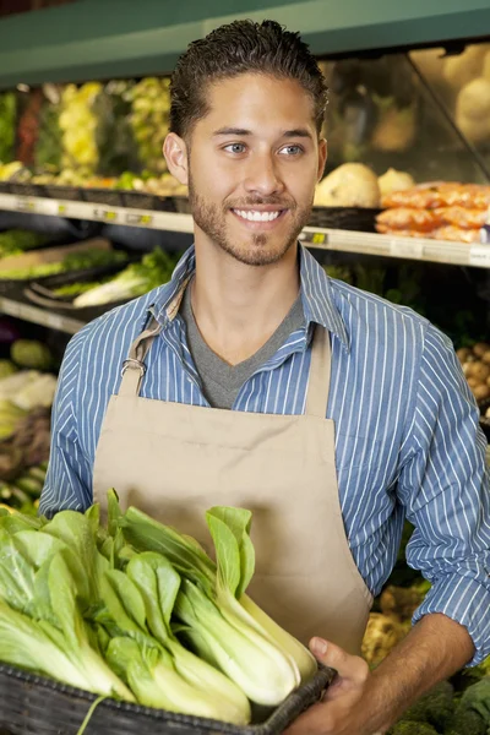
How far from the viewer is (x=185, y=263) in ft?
7.07

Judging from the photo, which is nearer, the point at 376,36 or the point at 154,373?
the point at 154,373

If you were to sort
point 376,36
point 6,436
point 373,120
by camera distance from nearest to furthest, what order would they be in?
point 376,36
point 373,120
point 6,436

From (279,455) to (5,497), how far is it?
303cm

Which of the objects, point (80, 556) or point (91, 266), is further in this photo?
point (91, 266)

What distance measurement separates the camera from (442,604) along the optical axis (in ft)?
5.89

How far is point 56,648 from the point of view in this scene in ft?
4.52

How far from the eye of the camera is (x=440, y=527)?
73.2 inches

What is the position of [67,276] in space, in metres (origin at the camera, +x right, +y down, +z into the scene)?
(-0.93, -0.48, 5.14)

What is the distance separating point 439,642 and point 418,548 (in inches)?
9.3

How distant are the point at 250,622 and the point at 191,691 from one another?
17 centimetres

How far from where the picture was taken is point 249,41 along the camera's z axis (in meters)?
1.91

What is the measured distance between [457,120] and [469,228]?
880 mm

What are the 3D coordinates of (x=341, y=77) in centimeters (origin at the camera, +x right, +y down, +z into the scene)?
(40, -120, 403)

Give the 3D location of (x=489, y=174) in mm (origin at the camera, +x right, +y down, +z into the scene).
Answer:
(904, -714, 3607)

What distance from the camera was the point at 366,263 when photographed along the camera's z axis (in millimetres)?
4047

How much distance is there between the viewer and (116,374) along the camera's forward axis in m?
2.08

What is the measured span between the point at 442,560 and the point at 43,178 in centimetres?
388

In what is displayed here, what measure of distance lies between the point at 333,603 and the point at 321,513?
176 mm

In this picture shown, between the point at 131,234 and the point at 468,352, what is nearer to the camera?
the point at 468,352

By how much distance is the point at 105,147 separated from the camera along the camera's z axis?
205 inches

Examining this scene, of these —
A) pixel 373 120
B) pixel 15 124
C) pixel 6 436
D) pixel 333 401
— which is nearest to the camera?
pixel 333 401

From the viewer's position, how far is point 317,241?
10.5 feet
